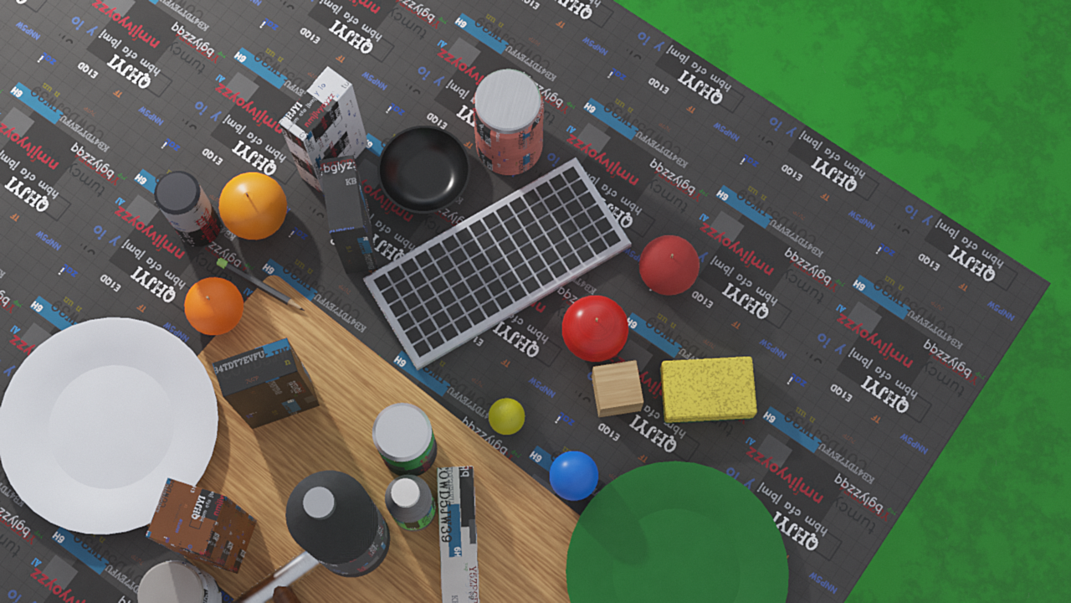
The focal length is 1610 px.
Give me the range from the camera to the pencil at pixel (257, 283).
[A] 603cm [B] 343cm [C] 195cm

C

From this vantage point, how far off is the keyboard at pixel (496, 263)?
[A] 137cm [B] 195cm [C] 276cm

B

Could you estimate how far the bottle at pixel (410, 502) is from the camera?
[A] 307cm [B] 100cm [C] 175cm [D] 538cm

C

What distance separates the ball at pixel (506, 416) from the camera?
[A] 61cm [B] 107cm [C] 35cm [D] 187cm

D

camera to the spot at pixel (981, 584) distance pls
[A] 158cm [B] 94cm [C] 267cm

C

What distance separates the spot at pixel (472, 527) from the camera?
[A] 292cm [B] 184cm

B

